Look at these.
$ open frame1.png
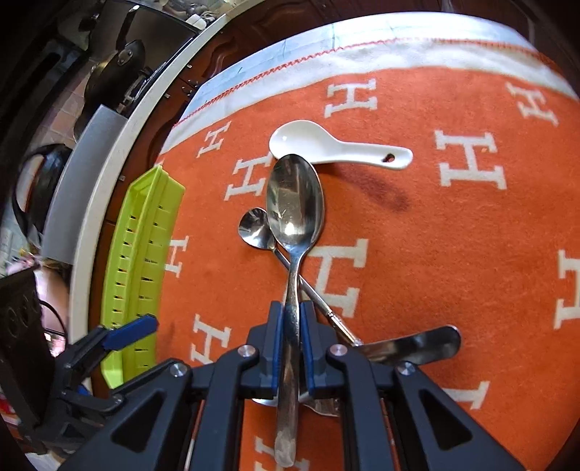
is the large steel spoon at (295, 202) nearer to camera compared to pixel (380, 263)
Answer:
No
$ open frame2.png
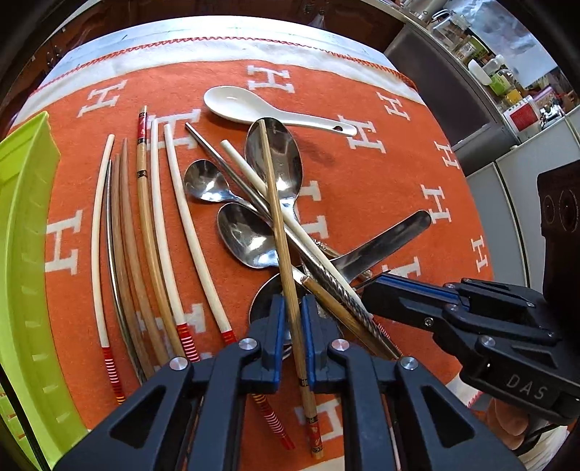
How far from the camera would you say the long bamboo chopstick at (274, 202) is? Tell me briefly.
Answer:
12.4 centimetres, roughly.
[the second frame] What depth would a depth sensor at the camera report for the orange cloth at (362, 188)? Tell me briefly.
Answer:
Depth: 17.4 centimetres.
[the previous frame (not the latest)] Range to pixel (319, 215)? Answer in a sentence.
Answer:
That's 13.1 centimetres.
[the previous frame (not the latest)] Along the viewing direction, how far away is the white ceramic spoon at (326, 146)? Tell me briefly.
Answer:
Estimated at 14.0 centimetres.
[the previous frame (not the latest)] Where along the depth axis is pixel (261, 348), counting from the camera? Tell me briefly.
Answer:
Around 8.1 centimetres.
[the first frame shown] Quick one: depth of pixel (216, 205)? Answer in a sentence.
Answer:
It's 20.0 centimetres away.
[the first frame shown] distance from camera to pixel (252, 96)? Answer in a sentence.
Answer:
I'd say 22.9 centimetres.
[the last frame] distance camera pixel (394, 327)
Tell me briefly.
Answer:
Maybe 15.2 centimetres.
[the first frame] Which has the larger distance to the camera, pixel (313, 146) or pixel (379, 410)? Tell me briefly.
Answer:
Looks like pixel (313, 146).
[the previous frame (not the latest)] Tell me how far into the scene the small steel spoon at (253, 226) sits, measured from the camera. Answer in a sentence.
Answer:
That's 15.7 centimetres.
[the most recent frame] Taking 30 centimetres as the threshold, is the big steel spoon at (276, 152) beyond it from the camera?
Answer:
No
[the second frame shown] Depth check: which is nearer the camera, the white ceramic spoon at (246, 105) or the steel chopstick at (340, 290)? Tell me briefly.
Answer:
The steel chopstick, it seems.
